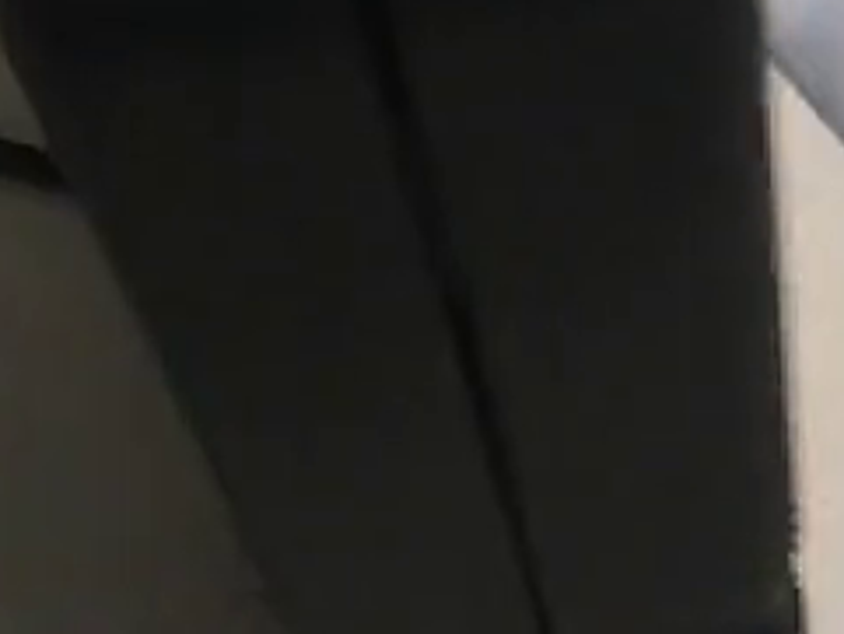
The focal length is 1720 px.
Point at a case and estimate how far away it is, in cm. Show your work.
Pixel: (390, 180)
Opposite edges: (85, 213), (773, 161)
Size in the image = √((773 − 85)² + (213 − 161)²) = 690 px
True size ≈ 5.4 cm
Distance = focal length × true size ÷ size in the image = 1720 × 5.4 ÷ 690 = 13.5 cm
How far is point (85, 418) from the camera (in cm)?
30.5
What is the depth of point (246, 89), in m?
0.126
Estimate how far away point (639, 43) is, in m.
0.124
